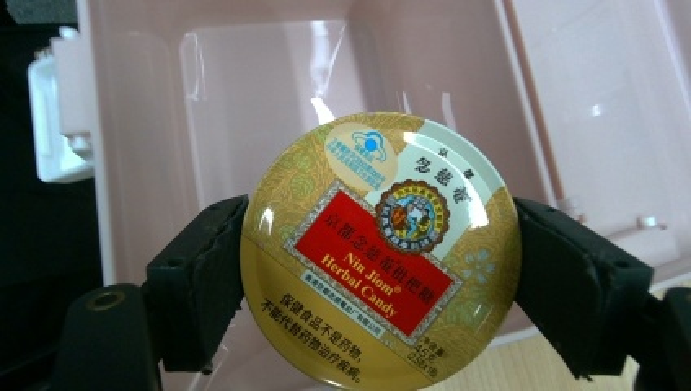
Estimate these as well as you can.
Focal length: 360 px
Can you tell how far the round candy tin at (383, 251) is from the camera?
Approximately 8.0 centimetres.
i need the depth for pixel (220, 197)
Approximately 22.8 centimetres.
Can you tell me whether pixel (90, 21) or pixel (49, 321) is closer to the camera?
Pixel (90, 21).
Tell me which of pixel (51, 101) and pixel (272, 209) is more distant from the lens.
Pixel (51, 101).
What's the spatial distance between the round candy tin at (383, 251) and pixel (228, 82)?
Approximately 20.4 centimetres.
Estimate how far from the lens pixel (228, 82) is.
Approximately 24.1 centimetres.
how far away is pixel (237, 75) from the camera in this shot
Approximately 24.3 centimetres.
